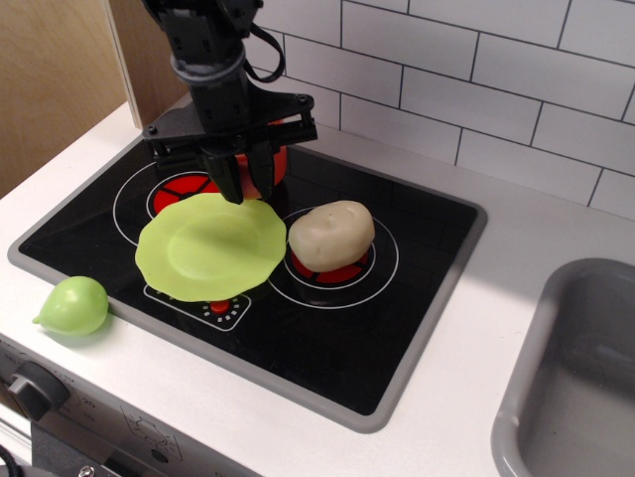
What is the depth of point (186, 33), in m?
0.299
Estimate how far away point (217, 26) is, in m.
0.296
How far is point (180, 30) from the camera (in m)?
0.299
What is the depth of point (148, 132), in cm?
35.8
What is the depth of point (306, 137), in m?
0.376
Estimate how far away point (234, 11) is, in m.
0.294
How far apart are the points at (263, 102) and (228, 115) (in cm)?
2.8
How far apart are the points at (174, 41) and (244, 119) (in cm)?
6.1
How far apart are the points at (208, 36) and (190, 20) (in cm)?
1.1
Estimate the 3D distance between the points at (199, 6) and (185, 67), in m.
0.038
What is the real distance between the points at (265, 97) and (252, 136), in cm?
2.5
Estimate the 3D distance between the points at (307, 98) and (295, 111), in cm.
1.2
